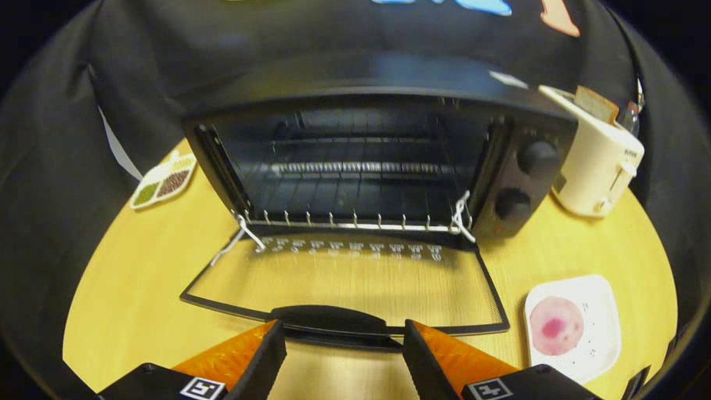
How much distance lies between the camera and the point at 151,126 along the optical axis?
55.0cm

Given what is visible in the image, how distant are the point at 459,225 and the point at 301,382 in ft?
0.736

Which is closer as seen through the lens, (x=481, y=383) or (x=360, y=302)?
(x=481, y=383)

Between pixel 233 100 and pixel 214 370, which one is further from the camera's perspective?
pixel 233 100

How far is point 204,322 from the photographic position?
7.87 inches

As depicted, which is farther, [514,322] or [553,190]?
[553,190]

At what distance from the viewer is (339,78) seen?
174 millimetres

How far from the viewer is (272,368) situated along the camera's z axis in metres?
0.095

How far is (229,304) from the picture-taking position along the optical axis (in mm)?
216

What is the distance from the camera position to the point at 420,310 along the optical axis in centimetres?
20.6

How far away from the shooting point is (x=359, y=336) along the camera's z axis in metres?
0.186

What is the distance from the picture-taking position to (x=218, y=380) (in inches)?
2.34

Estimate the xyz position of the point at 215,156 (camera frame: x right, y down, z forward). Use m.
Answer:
(-0.131, -0.051, 0.210)

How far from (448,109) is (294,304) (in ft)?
0.753

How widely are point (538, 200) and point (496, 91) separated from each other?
0.393ft

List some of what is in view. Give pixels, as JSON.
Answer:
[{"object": "white square plate", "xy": [598, 303]}, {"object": "toaster oven", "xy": [384, 163]}, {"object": "cream toaster", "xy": [598, 163]}, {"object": "food", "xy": [555, 326]}]

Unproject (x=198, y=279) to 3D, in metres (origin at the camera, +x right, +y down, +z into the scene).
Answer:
(-0.189, 0.104, 0.246)

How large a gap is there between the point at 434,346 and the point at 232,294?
21.8 centimetres
